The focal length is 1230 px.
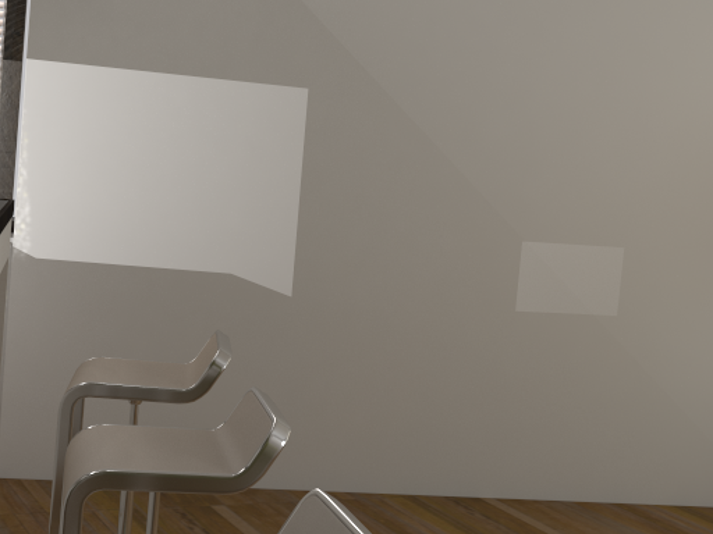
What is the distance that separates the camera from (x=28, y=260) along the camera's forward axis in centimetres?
478

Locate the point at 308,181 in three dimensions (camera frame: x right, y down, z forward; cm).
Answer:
(-19, -35, 499)

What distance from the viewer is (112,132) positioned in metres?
4.80

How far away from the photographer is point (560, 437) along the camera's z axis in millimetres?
5361

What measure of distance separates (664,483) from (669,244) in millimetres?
1071

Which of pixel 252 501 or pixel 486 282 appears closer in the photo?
pixel 252 501

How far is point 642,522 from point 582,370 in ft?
2.24

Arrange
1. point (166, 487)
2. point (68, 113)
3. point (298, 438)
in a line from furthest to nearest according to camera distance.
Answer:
point (298, 438) → point (68, 113) → point (166, 487)

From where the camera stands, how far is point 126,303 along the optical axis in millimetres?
4878

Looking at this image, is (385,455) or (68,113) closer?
(68,113)

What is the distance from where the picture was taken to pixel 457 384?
5229mm

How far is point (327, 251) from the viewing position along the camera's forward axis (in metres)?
5.04

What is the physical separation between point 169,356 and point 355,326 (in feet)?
2.54

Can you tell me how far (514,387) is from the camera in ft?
17.3

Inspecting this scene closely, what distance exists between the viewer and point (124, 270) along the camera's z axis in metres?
4.86

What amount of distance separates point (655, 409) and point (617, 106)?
4.40 feet

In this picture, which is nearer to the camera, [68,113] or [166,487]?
[166,487]

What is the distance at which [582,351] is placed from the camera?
5.34 metres

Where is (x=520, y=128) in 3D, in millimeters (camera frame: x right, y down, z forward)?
(680, -576, 5166)

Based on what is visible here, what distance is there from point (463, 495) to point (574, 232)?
4.01 feet

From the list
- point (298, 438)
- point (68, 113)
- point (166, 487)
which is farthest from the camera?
point (298, 438)

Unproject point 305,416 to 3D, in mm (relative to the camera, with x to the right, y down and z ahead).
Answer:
(-211, 620, 5095)

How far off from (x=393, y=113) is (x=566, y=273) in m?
1.02
